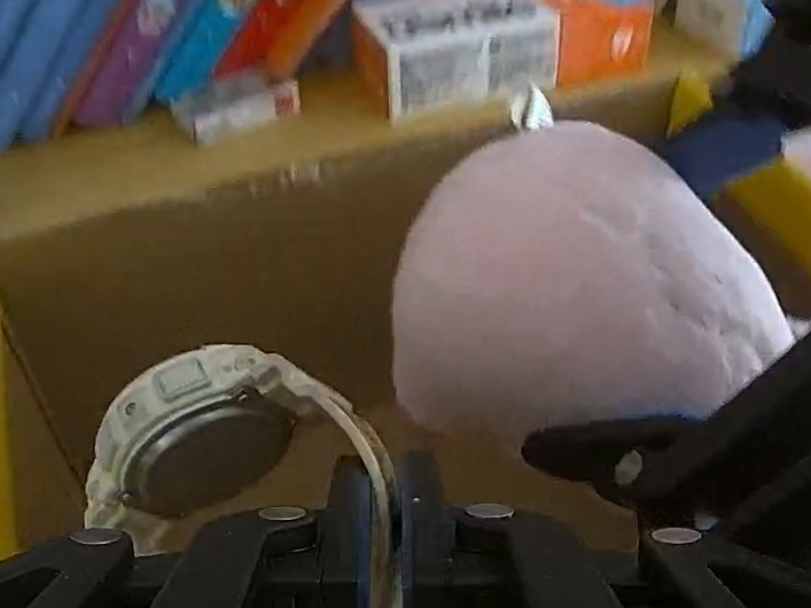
Prompt: Is the plush's width under 7 inches?
Response: Yes

Prompt: what is distance of the plush to the camera
Response: Around 6.7 inches

